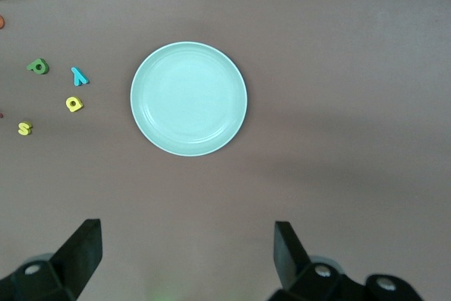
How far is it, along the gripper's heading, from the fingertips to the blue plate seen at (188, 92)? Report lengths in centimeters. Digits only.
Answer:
36.5
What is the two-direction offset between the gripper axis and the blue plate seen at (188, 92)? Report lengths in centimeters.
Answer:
left by 2.3; up by 6.8
